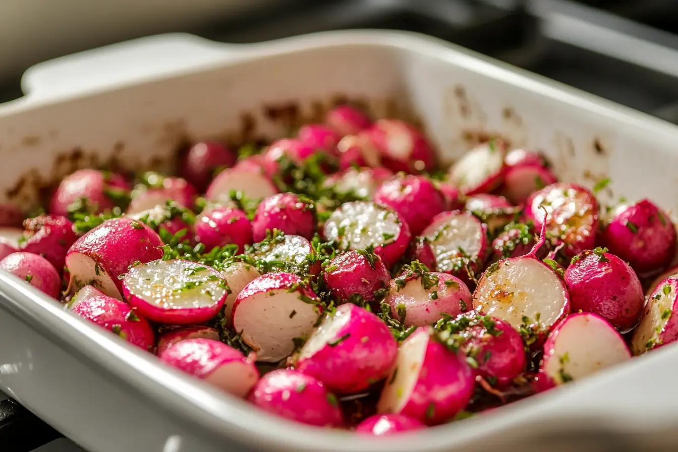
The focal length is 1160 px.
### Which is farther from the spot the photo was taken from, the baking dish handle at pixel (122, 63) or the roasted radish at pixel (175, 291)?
The baking dish handle.

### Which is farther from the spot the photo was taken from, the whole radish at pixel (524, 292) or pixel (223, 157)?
Pixel (223, 157).

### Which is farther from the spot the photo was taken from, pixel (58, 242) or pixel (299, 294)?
Pixel (58, 242).

